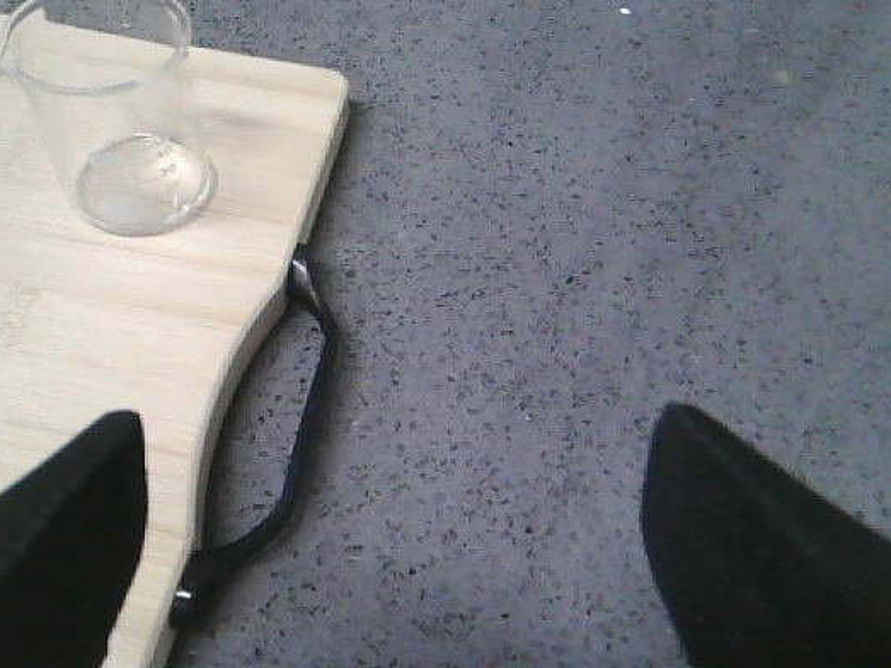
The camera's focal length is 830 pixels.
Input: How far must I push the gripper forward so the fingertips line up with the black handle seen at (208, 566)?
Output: about 6.2cm
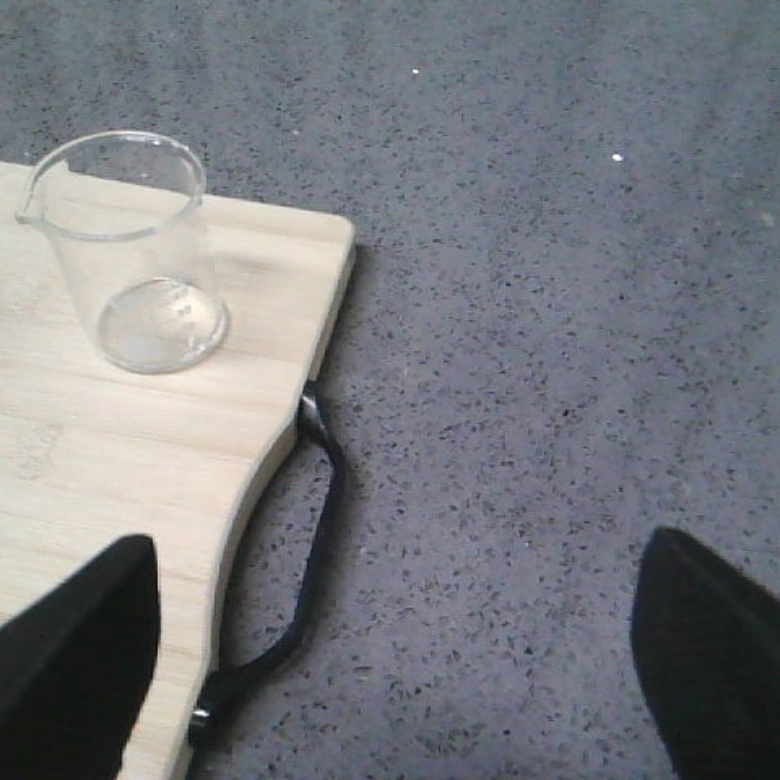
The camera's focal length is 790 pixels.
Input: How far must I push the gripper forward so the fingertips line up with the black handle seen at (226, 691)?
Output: about 6.2cm
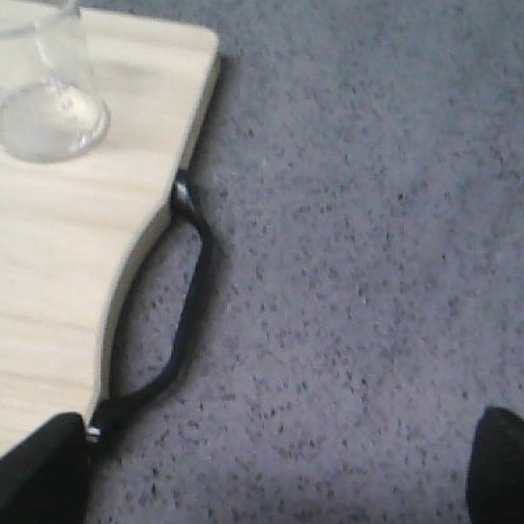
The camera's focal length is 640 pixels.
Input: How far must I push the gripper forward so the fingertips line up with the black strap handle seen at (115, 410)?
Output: about 7.2cm
